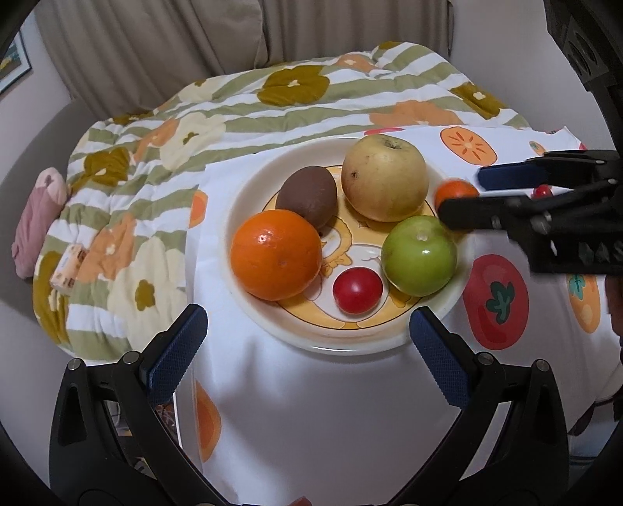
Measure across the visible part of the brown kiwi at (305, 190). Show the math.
Physical size ≈ 4.7 cm
Endpoints: (285, 180), (337, 207)
Apparent size = √((337 − 285)² + (207 − 180)²) = 59 px
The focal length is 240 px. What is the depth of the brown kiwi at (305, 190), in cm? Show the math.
Distance = focal length × physical size / apparent size = 240 × 4.7 / 59 = 19.1 cm
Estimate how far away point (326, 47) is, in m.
0.939
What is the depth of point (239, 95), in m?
0.757
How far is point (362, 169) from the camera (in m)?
0.161
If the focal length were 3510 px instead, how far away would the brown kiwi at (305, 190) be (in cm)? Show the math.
Distance = focal length × physical size / apparent size = 3510 × 4.7 / 59 = 279.6 cm
